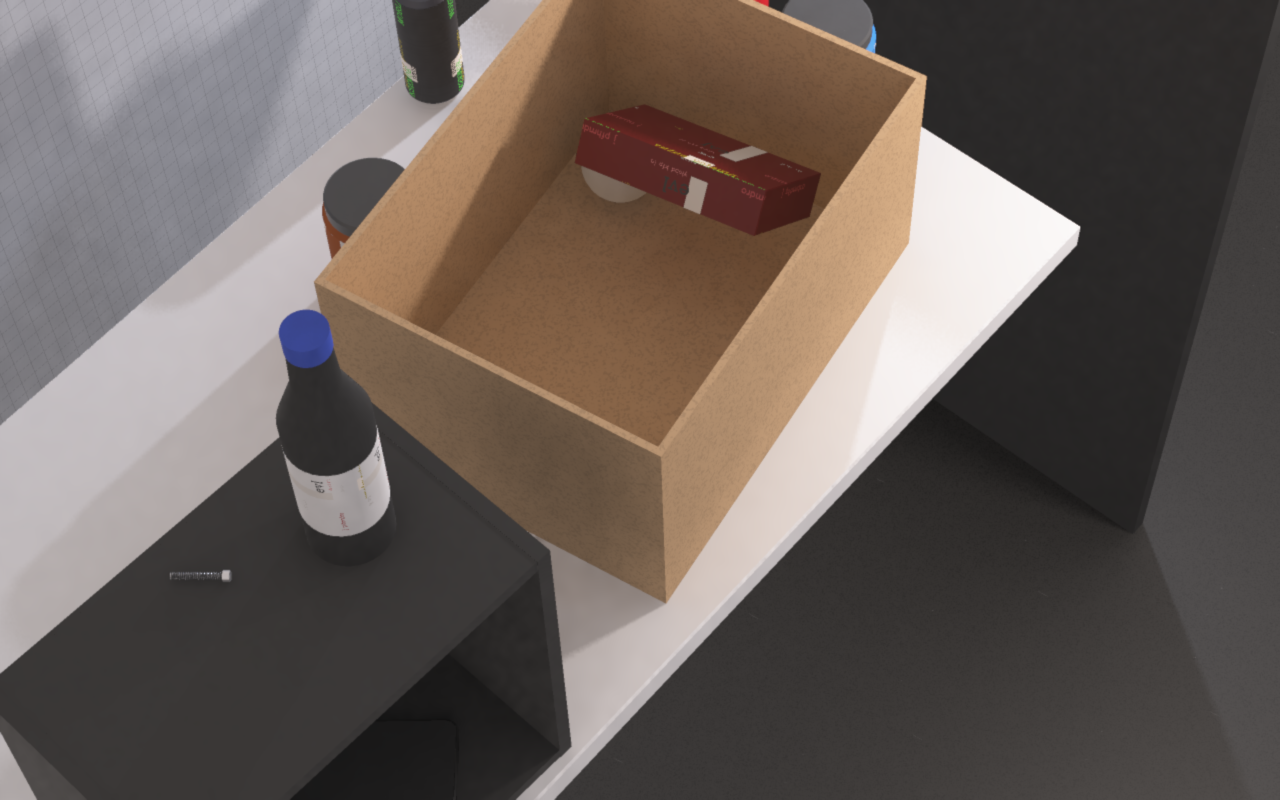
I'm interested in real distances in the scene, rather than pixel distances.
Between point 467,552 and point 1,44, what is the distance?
853mm

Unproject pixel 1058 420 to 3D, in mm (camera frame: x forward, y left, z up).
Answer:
(2989, -482, -24)

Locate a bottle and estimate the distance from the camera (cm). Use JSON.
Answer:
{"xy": [332, 448], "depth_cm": 157.9}

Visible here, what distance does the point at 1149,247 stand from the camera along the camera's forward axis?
2637 mm

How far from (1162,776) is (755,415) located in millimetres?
1083

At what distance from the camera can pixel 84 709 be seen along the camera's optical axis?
1.65m

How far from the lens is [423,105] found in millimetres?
2292

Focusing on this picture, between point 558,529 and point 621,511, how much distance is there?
101mm

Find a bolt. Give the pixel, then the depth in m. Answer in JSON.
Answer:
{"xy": [222, 575], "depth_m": 1.688}

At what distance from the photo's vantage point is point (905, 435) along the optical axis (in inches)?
123.22

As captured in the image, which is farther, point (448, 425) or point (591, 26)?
point (591, 26)

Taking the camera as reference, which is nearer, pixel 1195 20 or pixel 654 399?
pixel 654 399

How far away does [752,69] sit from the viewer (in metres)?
2.12

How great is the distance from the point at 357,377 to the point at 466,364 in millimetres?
152

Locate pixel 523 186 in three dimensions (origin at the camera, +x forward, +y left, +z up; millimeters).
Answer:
(2184, 98, 180)

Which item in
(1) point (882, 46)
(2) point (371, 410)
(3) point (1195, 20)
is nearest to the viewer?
(2) point (371, 410)

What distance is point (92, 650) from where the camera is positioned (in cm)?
167.0

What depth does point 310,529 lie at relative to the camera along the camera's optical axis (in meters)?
1.67

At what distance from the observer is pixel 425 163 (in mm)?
1990
